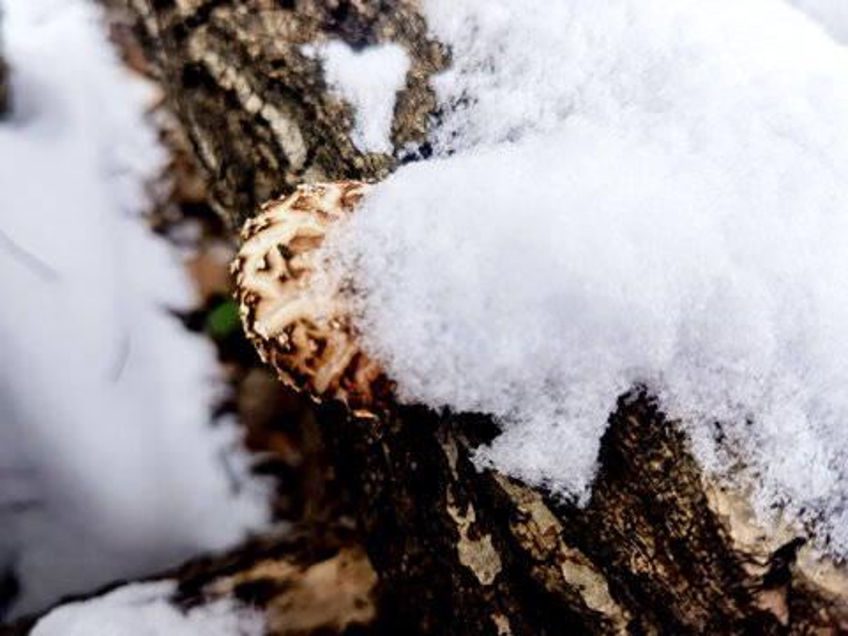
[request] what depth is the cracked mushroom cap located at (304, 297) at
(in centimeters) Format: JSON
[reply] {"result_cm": 20.9}
